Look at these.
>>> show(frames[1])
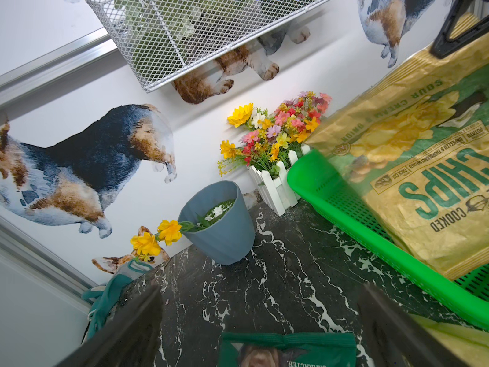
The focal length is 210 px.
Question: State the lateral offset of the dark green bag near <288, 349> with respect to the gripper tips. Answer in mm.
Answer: right 32

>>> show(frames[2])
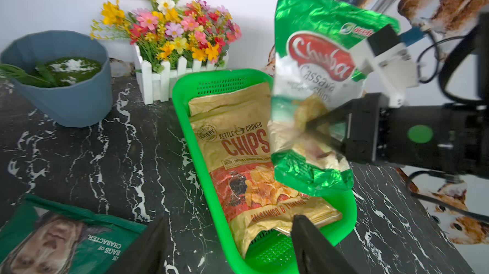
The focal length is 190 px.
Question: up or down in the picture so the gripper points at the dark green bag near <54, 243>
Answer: down

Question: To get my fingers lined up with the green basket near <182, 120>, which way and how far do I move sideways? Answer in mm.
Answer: left 91

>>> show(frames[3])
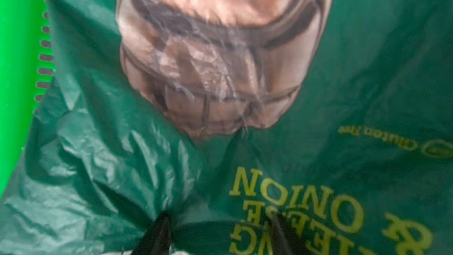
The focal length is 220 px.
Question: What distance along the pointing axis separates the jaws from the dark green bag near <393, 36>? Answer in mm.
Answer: 26

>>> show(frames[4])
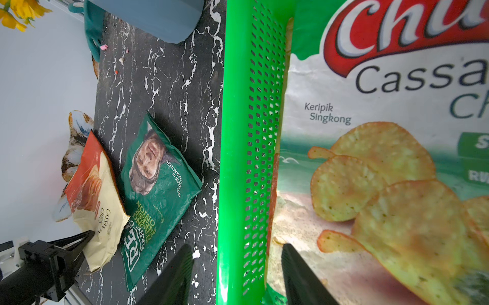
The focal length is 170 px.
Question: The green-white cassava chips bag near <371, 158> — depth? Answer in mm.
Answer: 127

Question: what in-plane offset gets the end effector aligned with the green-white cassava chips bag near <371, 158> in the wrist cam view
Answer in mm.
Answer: right 98 and up 29

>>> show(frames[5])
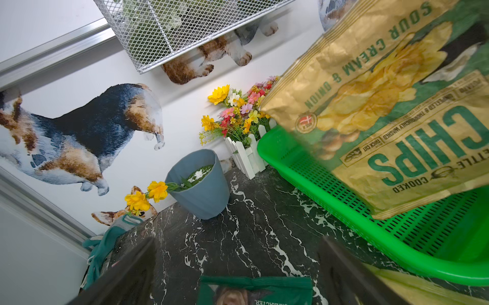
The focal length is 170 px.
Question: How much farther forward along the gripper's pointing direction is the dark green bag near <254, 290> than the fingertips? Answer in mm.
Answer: 82

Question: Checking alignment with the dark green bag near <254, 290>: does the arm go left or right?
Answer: right

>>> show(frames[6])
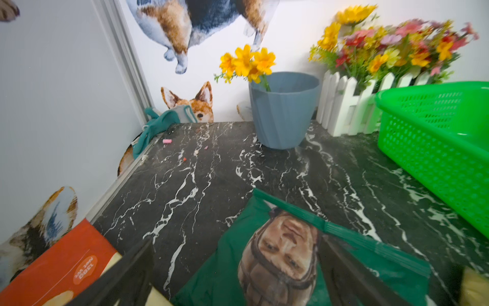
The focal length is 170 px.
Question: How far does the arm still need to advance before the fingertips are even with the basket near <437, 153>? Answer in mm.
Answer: 143

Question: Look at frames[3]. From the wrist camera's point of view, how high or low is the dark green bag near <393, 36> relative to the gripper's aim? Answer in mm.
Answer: up 70

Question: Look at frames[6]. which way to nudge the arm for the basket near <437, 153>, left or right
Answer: right

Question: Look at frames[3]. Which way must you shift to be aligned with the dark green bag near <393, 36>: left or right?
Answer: right

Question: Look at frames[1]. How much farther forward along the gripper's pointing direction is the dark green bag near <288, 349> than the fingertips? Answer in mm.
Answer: 83

